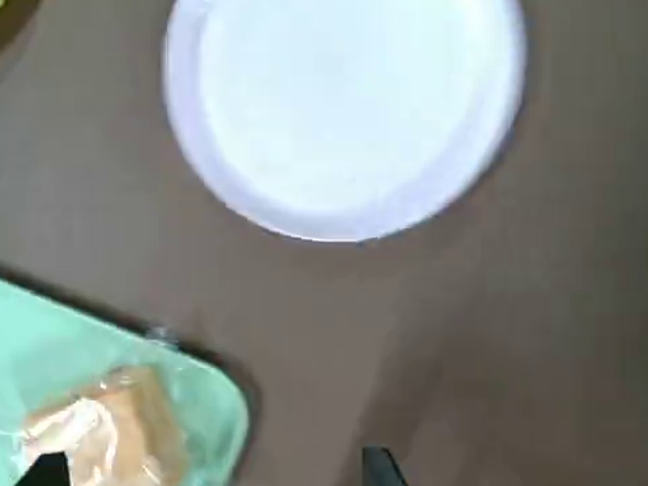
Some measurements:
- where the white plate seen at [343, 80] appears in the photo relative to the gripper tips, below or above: above
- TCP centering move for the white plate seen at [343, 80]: 0.060 metres to the right, 0.145 metres up
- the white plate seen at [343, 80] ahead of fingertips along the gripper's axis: 0.155 metres
